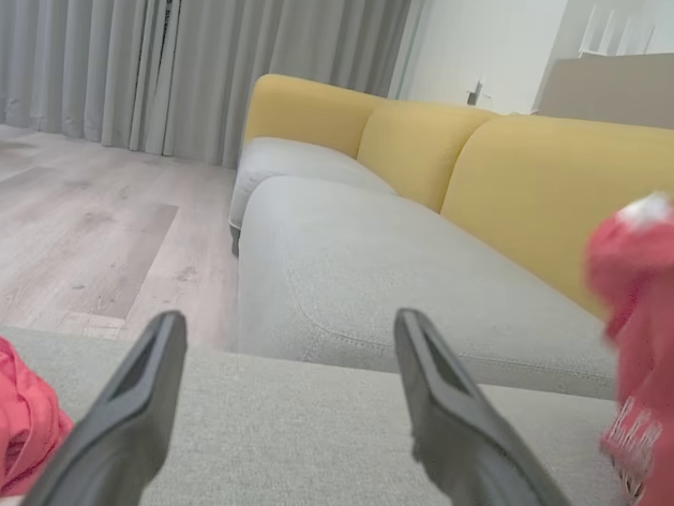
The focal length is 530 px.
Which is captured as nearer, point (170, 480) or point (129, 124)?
point (170, 480)

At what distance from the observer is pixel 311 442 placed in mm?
323

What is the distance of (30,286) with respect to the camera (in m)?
1.217

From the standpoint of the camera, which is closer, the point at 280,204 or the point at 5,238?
the point at 280,204

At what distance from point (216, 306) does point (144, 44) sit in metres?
2.532

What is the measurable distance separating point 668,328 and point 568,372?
42.4 centimetres

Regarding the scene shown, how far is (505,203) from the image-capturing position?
1.375 metres

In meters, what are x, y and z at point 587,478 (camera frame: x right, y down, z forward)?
(0.169, 0.153, 0.359)

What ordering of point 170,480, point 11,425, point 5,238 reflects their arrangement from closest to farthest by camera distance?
1. point 11,425
2. point 170,480
3. point 5,238

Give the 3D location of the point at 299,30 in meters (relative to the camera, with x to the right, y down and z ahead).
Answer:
(-0.246, -1.423, 3.434)

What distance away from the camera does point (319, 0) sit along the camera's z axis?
11.189 ft

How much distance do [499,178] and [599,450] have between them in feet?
3.658

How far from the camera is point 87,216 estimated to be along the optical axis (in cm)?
184.6

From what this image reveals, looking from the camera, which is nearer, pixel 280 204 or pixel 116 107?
pixel 280 204

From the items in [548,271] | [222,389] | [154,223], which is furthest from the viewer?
[154,223]

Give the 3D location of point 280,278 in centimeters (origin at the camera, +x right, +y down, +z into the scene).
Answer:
(-8.4, 3.8, 77.1)

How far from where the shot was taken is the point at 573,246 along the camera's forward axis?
108.1 centimetres

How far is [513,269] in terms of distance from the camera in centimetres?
106.8

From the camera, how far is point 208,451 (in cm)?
28.8

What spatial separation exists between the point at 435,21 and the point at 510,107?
3.939 ft

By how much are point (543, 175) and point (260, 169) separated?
0.874 meters

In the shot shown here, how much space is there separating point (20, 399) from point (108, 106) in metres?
3.452

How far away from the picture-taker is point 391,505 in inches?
11.15
